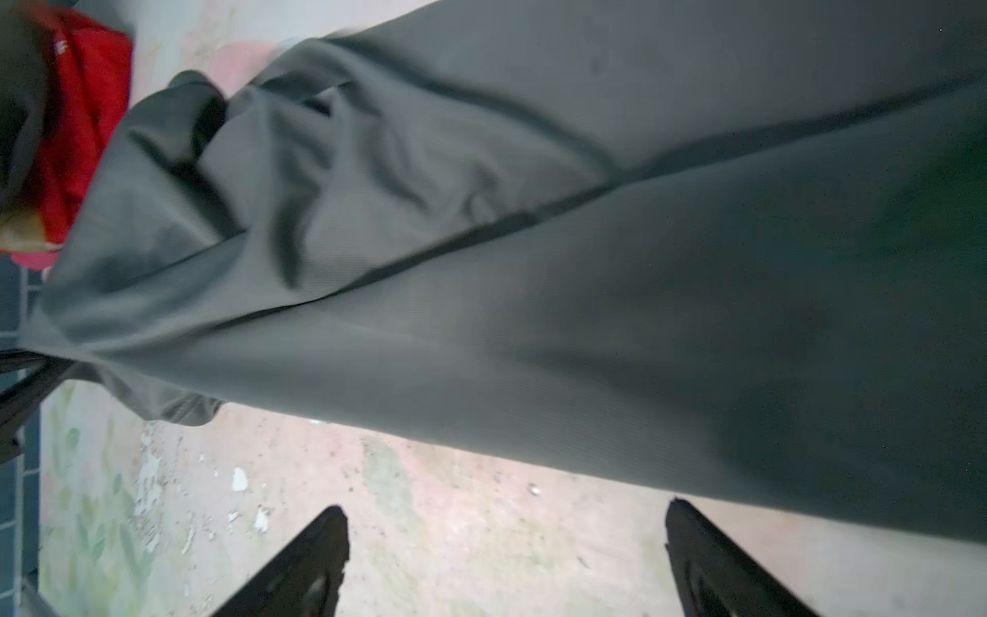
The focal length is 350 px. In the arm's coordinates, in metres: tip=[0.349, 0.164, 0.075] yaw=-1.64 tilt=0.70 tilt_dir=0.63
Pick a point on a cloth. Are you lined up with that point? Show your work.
Cloth: pixel (584, 236)
Going straight down, the gripper lands at: (560, 460)
Offset right in the picture ≈ 0.012 m
Offset up in the picture ≈ 0.084 m
Picture right, in the arm's axes = (cos(yaw), sin(yaw)) = (cos(-1.64), sin(-1.64)) = (-0.069, -0.998)
Picture up, in the arm's axes = (-sin(yaw), cos(yaw)) = (0.998, -0.069)
Move = offset right × picture right + offset up × picture up = 0.012 × (-0.069, -0.998) + 0.084 × (0.998, -0.069) = (0.083, -0.018) m
Goal = tip + move = (0.349, 0.164) + (0.083, -0.018) = (0.432, 0.146) m
Distance to move = √(0.083² + (-0.018)²) = 0.085 m
Lined up (within 0.02 m)? 0.085 ≥ 0.02, so no
